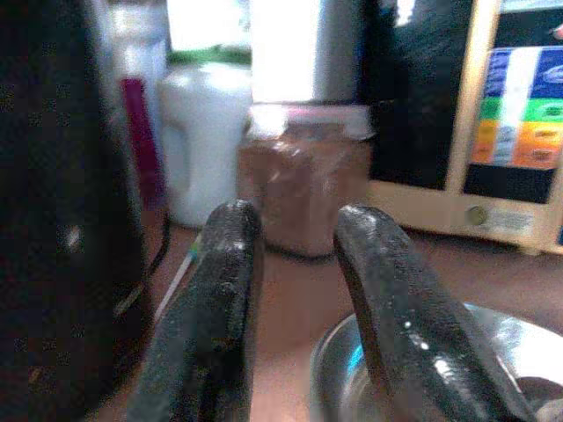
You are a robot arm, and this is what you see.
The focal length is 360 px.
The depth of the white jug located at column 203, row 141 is 37 centimeters.
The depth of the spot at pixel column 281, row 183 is 33 centimeters.
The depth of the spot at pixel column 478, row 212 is 34 centimeters.
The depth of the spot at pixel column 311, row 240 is 33 centimeters.
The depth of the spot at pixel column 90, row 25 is 17 centimeters.
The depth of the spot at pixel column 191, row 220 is 40 centimeters.
